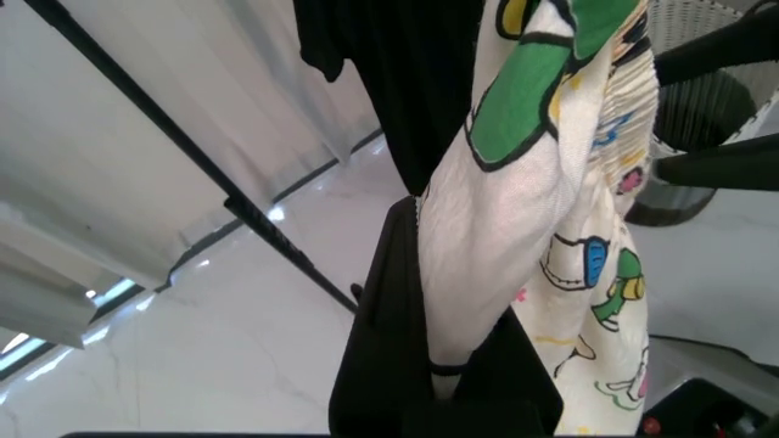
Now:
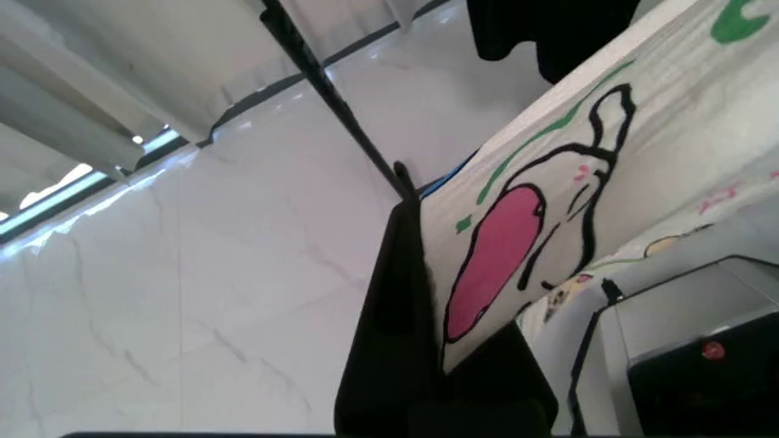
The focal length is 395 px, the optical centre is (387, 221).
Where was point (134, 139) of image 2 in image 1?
[87, 294]
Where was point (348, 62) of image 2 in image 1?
[297, 196]
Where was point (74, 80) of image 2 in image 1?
[29, 248]
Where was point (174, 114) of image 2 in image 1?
[131, 266]
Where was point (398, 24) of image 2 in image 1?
[337, 160]
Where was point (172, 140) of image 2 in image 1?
[127, 289]
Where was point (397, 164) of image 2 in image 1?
[354, 286]
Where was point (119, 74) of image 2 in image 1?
[77, 237]
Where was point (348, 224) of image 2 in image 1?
[314, 350]
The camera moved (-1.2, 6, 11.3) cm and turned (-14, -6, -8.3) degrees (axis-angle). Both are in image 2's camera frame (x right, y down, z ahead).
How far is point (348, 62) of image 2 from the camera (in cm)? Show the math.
In image 1: (297, 196)
Lens distortion: small
Without the rotation = (297, 196) rotated by (14, 6, 8.3) degrees = (348, 87)
Parallax in y = 87 − 62 = 25 px
Pixels from centre = 87 − 221 = -134 px
Depth = (focal length × move down − pixels from centre × move ahead) ÷ parallax = (395 × 6 − (-134) × 11.3) ÷ 25 = (2370 − (-1514.2)) ÷ 25 = 3884.2 ÷ 25 = 155.4 cm
